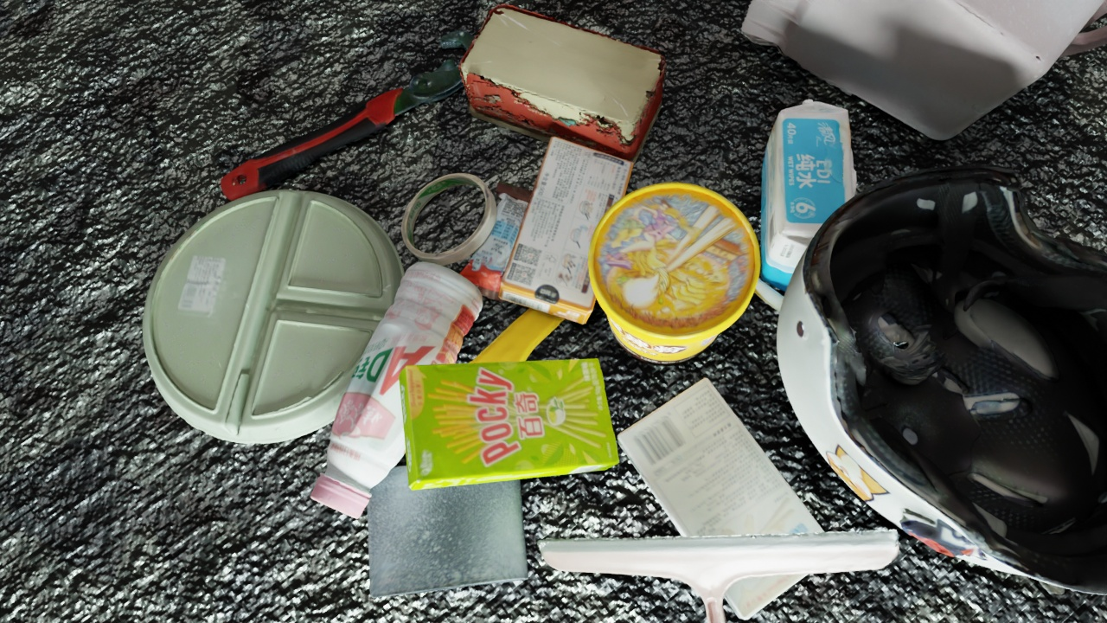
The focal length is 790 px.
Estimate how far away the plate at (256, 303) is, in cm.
66.8
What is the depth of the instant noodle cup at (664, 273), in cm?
59.9
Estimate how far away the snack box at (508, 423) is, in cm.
58.7
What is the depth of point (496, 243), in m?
0.66
